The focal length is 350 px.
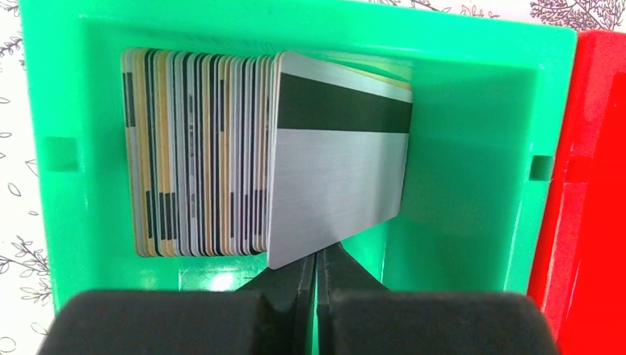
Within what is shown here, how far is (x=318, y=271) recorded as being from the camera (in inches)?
3.62

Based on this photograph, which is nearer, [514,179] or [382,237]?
[514,179]

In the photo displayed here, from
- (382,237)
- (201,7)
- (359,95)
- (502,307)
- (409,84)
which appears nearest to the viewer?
(502,307)

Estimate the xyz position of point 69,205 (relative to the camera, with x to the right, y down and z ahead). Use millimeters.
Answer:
(-51, 6, 74)

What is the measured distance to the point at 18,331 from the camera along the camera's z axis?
0.15m

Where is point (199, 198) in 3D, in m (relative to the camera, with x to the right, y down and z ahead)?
(-0.029, 0.005, 0.091)

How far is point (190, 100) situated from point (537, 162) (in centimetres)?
8.9

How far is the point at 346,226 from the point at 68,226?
0.08m

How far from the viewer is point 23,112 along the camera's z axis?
13.4 cm

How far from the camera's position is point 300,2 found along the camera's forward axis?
7.7cm

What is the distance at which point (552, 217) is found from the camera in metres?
0.09

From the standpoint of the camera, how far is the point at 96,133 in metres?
0.08

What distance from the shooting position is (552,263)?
0.299ft

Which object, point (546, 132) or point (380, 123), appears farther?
point (380, 123)

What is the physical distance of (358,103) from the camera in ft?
0.35

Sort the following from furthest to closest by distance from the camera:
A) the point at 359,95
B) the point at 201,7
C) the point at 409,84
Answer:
the point at 409,84, the point at 359,95, the point at 201,7

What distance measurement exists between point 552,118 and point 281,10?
0.230ft

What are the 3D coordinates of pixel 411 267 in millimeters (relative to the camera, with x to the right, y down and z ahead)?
(40, 37, 140)

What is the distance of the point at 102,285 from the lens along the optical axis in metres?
0.08

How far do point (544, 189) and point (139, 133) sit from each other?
0.10 meters

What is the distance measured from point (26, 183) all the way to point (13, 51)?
1.93 inches

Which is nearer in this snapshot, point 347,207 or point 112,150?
point 112,150

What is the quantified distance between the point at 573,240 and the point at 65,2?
13.1cm
